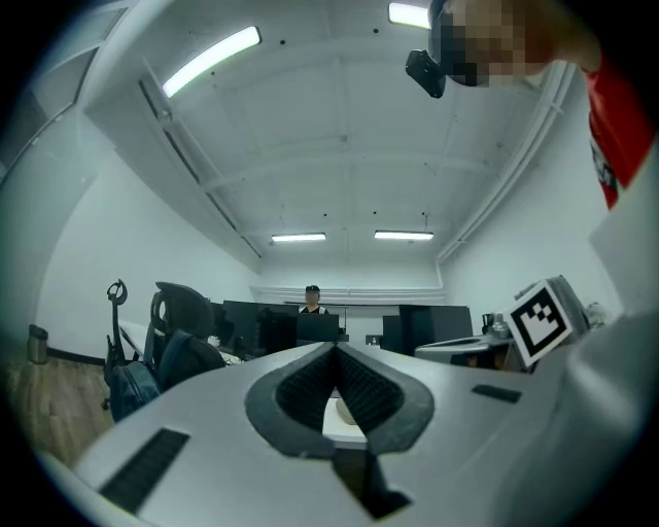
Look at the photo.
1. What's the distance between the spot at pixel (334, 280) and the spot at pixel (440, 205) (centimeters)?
298.6 centimeters
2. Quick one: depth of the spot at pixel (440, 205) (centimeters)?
260.5 centimeters
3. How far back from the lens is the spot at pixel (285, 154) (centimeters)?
212.2 centimeters
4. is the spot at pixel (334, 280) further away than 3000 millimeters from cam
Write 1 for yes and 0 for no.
1
